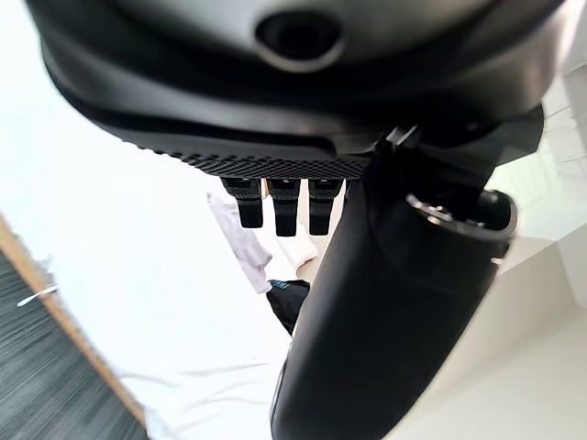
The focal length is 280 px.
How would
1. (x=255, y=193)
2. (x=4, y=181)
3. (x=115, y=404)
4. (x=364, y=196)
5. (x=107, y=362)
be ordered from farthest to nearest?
(x=115, y=404) → (x=107, y=362) → (x=4, y=181) → (x=255, y=193) → (x=364, y=196)

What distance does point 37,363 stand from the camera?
74.3 centimetres

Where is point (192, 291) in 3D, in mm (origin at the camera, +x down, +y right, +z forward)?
(135, -252, 612)

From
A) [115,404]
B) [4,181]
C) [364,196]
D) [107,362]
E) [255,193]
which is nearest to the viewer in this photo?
[364,196]

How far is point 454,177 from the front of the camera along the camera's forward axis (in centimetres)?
5.9

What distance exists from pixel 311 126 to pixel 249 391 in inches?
29.94

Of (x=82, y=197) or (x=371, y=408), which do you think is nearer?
(x=371, y=408)

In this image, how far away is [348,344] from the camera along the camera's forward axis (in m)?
0.067

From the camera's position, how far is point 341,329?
6.7cm

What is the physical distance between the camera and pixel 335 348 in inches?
2.72

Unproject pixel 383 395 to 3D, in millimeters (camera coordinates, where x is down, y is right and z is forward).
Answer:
(42, 20, 71)

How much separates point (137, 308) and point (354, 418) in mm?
629

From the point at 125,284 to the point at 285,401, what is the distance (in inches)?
23.84

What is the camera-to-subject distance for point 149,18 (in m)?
0.041

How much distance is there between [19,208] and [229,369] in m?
0.530

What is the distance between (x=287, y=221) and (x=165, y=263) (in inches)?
19.76

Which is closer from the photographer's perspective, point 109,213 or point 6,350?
point 109,213

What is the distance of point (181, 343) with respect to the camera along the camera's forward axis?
61.5cm

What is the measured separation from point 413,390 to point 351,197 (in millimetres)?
50

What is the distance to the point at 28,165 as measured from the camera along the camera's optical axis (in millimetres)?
498

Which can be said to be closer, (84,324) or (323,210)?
(323,210)

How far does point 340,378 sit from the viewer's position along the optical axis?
72 millimetres

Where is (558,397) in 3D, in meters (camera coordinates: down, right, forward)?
(0.636, 0.958, 1.044)
